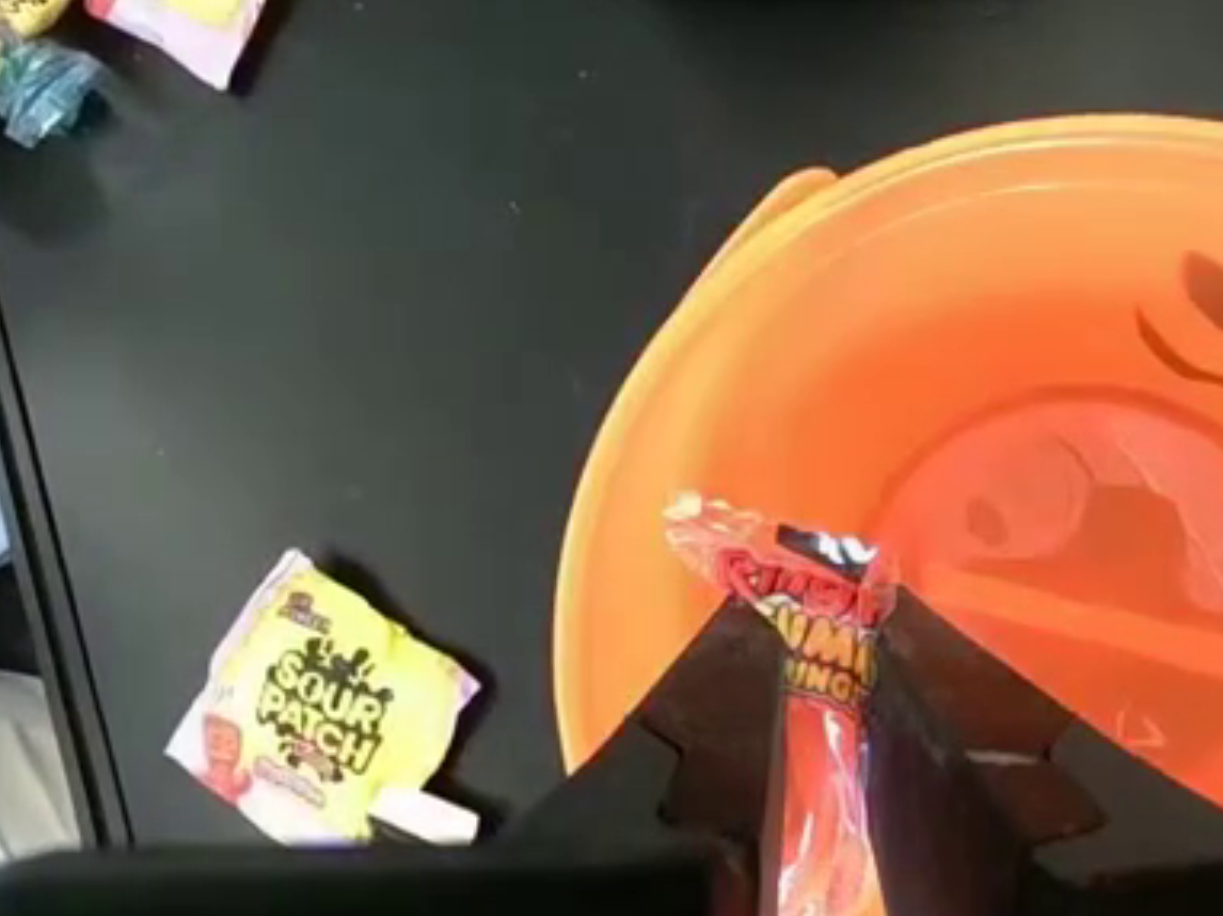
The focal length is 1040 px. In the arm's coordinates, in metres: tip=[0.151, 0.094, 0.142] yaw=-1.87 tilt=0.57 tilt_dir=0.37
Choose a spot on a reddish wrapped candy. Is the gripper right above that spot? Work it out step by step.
Reddish wrapped candy: at (801, 603)
Going straight down, the gripper lands at: (999, 584)
Error right in the picture ≈ 0.001 m
Error up in the picture ≈ 0.004 m
Picture right, in the arm's axes = (cos(yaw), sin(yaw)) = (cos(-1.87), sin(-1.87)) = (-0.295, -0.956)
Picture up, in the arm's axes = (-sin(yaw), cos(yaw)) = (0.956, -0.295)
Move = error right × picture right + error up × picture up = 0.001 × (-0.295, -0.956) + 0.004 × (0.956, -0.295) = (0.004, -0.002) m
New position = tip + move = (0.151, 0.094) + (0.004, -0.002) = (0.155, 0.092) m
Distance to move = √(0.004² + (-0.002)²) = 0.004 m
Lined up (within 0.02 m)? 0.004 < 0.02, so yes
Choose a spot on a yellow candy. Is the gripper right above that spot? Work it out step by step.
Yellow candy: at (328, 703)
Going straight down, the gripper lands at: (999, 584)
Error right in the picture ≈ -0.181 m
Error up in the picture ≈ -0.035 m
Picture right, in the arm's axes = (cos(yaw), sin(yaw)) = (cos(-1.87), sin(-1.87)) = (-0.295, -0.956)
Picture up, in the arm's axes = (-sin(yaw), cos(yaw)) = (0.956, -0.295)
Move = error right × picture right + error up × picture up = -0.181 × (-0.295, -0.956) + (-0.035) × (0.956, -0.295) = (0.020, 0.183) m
New position = tip + move = (0.151, 0.094) + (0.020, 0.183) = (0.171, 0.277) m
Distance to move = √(0.020² + 0.183²) = 0.184 m
Lined up (within 0.02 m)? 0.184 ≥ 0.02, so no
